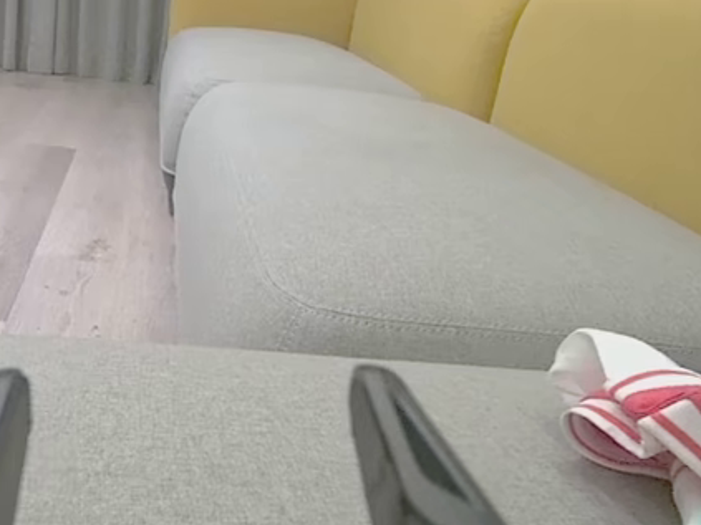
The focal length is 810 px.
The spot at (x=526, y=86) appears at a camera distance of 1.61 m.
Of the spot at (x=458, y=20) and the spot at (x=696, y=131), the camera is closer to the spot at (x=696, y=131).
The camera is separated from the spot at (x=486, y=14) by 1.77 m.
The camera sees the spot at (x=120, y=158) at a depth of 2.25 m.
